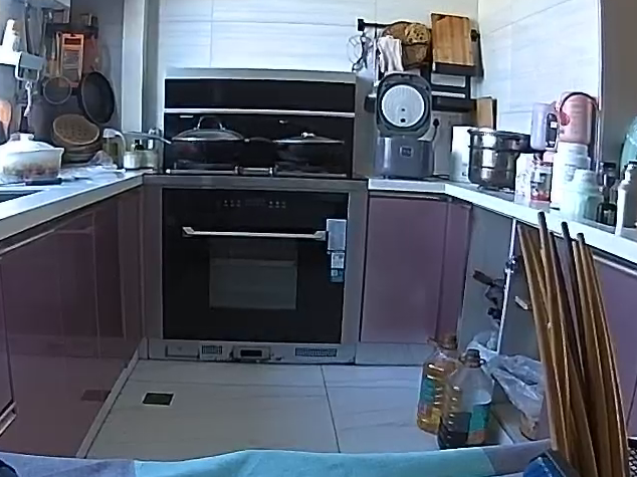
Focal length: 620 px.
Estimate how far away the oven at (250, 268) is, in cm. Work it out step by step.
Real size ≈ 88.2 cm
Opposite edges: (152, 266), (361, 271)
Size in pixels = sqrt((361 - 152)^2 + (271 - 266)^2) = 209 px
Distance = focal length * real size / size in pixels = 620 * 88.2 / 209 = 261.6 cm
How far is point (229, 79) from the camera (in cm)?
278.9
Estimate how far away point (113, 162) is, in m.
2.78
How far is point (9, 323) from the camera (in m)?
1.29
